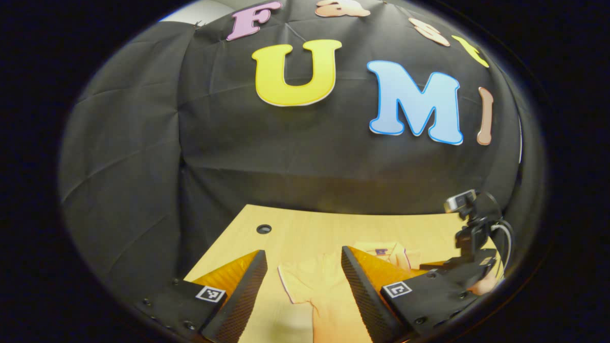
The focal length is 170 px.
What is the depth value of the point at (220, 145) (m)?
Answer: 0.686 m
Work out whether the point at (276, 208) or the point at (260, 224) is the more distant one.
Answer: the point at (276, 208)
Compute the depth of the point at (355, 173) in camera coordinates. Answer in m.
Answer: 0.602 m
